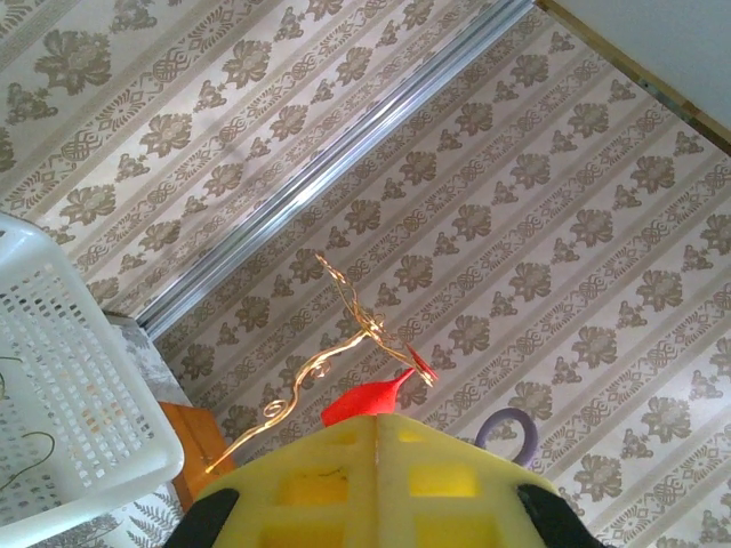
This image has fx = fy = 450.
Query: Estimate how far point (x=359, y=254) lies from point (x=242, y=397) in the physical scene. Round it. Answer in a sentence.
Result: The distance of point (x=242, y=397) from point (x=359, y=254) is about 13 inches.
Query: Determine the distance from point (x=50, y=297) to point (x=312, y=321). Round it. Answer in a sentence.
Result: The 3D distance between point (x=50, y=297) and point (x=312, y=321) comes to 16 inches.
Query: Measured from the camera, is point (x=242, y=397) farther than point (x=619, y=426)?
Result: yes
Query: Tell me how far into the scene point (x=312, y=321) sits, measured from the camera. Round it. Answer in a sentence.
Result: From the lens, point (x=312, y=321) is about 31 inches away.
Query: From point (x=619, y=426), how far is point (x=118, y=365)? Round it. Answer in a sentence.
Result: A string stretched from point (x=619, y=426) to point (x=118, y=365) would measure 27 inches.
